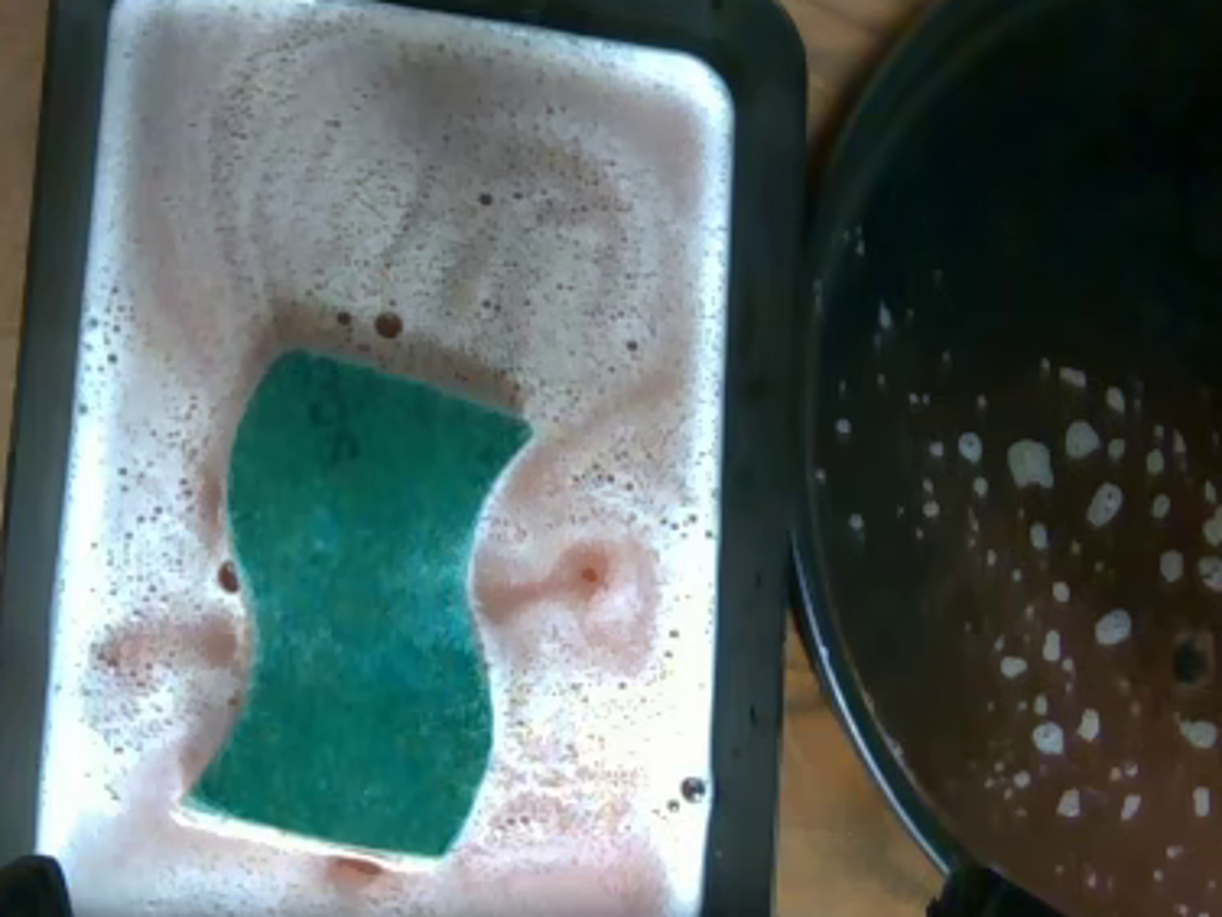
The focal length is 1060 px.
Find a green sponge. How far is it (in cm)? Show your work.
Location: (368, 463)
Edge pixels: (332, 839), (388, 377)
Size in the image = √((388 − 332)² + (839 − 377)²) = 465 px
True size ≈ 12.1 cm
Depth = focal length × true size ÷ size in the image = 1060 × 12.1 ÷ 465 = 27.6 cm
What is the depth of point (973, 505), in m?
0.323
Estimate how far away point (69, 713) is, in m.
0.262
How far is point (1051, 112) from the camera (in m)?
0.332
